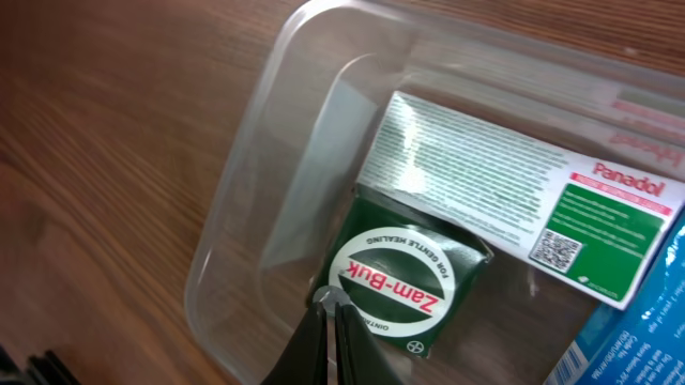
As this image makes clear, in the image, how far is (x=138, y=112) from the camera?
295 millimetres

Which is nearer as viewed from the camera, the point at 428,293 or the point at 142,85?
the point at 428,293

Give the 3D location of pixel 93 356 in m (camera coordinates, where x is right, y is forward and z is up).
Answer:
(-0.230, 0.322, -0.155)

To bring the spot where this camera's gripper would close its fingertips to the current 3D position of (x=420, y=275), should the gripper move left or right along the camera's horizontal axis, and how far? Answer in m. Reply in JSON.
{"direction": "right", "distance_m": 0.037}

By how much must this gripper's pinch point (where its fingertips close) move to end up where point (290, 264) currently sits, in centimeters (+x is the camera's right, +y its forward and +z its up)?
(-3.3, 13.9, -1.5)

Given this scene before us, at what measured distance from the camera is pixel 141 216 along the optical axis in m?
0.293

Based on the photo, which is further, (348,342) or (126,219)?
(126,219)

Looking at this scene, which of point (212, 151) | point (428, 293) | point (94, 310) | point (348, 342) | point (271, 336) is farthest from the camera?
point (94, 310)

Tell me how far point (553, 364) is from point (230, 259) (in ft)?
0.677

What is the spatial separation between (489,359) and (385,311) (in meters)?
0.069

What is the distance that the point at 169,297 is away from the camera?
28.0 centimetres

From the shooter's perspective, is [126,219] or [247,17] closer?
[247,17]

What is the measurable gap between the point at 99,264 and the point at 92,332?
0.065 m

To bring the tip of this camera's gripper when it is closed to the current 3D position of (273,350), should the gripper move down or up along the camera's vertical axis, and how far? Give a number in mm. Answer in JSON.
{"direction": "down", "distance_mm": 75}

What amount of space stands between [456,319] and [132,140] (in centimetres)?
29.0

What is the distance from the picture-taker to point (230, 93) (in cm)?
25.4

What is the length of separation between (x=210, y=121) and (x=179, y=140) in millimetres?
35

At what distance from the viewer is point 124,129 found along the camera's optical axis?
0.302 meters

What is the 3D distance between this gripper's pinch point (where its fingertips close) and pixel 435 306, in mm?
80

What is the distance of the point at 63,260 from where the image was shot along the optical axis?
34.1 centimetres

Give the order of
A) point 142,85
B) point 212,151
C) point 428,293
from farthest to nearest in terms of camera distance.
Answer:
point 142,85, point 212,151, point 428,293

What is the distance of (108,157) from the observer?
0.311 m

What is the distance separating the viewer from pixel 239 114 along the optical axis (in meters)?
0.250

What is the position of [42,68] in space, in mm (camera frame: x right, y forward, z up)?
(-308, 356, 127)

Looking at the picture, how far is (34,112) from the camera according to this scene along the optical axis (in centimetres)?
36.1

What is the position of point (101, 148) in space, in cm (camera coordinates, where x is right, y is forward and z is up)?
(-21.9, 31.6, 4.0)

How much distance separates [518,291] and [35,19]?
0.506 meters
